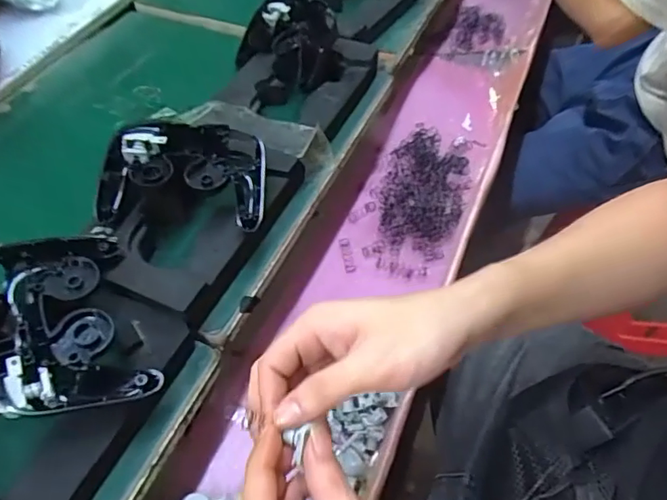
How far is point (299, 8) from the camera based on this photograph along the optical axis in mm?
617

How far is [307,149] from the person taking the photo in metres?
0.50

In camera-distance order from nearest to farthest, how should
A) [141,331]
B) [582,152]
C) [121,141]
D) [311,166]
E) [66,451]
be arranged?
[66,451], [141,331], [121,141], [311,166], [582,152]

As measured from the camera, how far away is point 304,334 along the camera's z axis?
0.30 metres

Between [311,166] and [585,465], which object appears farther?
[311,166]

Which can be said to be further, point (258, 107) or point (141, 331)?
point (258, 107)

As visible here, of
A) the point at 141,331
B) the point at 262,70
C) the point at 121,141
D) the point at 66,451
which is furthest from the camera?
the point at 262,70

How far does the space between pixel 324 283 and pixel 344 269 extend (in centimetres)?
2.8

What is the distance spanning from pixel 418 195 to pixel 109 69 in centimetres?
41.6

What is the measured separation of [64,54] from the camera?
0.66 meters

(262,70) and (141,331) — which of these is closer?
(141,331)

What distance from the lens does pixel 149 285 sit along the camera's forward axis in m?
0.40

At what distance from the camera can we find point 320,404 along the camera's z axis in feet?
0.92

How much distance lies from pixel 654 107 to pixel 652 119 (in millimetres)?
17

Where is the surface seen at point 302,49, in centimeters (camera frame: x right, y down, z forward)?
(-3.3, -21.6, 55.5)

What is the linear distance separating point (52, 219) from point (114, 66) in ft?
0.72

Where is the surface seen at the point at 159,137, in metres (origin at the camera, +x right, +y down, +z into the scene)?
(-0.154, -0.100, 0.456)

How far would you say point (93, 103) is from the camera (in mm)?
606

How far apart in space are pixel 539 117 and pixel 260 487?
0.87 meters

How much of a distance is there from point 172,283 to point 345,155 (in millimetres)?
242

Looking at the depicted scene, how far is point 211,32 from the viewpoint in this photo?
0.70m

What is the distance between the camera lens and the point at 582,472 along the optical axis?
400mm

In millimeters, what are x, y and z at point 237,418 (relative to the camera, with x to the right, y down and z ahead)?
(-89, 156, 477)
